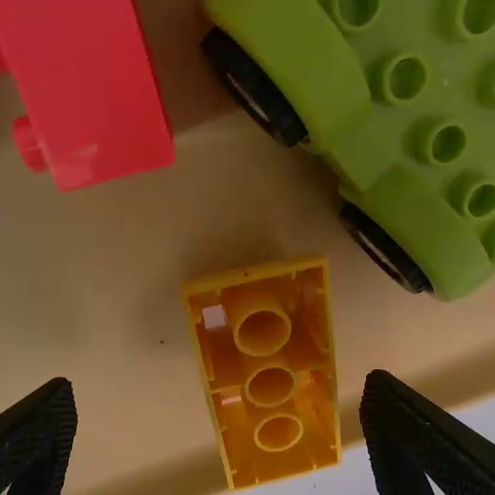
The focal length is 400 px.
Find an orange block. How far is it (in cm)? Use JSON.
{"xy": [270, 383], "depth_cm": 10.3}
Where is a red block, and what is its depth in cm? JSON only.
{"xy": [90, 87], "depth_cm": 5.9}
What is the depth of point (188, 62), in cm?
8.9
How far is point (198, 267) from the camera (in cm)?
10.9
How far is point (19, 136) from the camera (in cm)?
6.4
